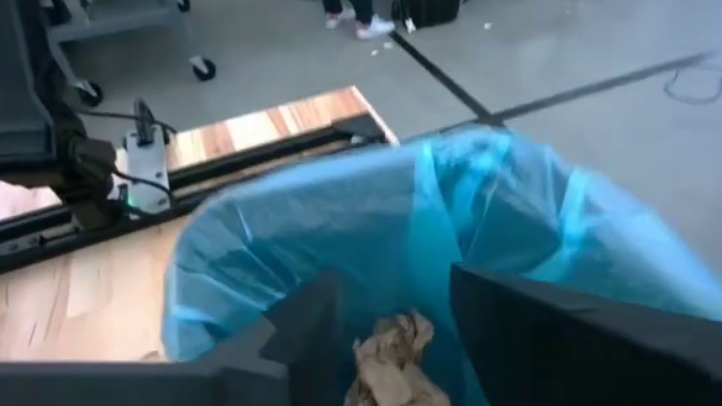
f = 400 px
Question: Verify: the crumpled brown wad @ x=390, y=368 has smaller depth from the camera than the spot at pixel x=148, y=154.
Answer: Yes.

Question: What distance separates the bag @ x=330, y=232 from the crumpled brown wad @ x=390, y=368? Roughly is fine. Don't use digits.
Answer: Eighty-nine millimetres.

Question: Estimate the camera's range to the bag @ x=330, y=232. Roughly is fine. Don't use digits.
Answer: Two hundred two millimetres.

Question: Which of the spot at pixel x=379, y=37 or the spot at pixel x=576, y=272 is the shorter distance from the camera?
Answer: The spot at pixel x=576, y=272.

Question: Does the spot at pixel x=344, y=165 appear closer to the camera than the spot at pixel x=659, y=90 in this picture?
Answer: Yes.

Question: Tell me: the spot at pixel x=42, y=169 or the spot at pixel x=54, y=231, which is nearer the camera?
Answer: The spot at pixel x=42, y=169.

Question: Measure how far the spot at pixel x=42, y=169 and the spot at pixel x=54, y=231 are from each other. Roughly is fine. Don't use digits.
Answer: One hundred thirty-three millimetres.

